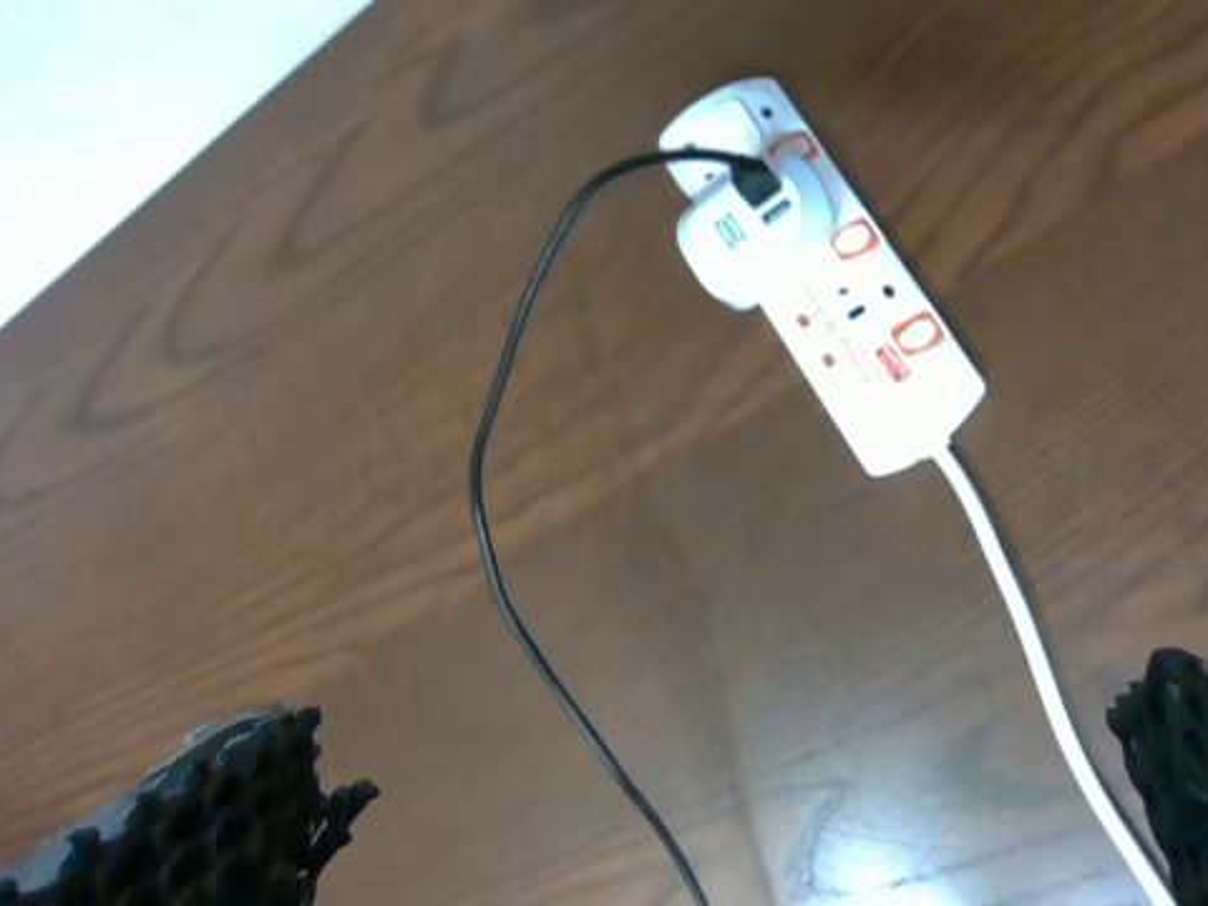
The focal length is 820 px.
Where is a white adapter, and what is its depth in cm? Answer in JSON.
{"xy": [791, 252], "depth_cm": 36.1}
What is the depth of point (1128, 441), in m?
0.361
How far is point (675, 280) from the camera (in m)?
0.433
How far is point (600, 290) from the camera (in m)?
0.446
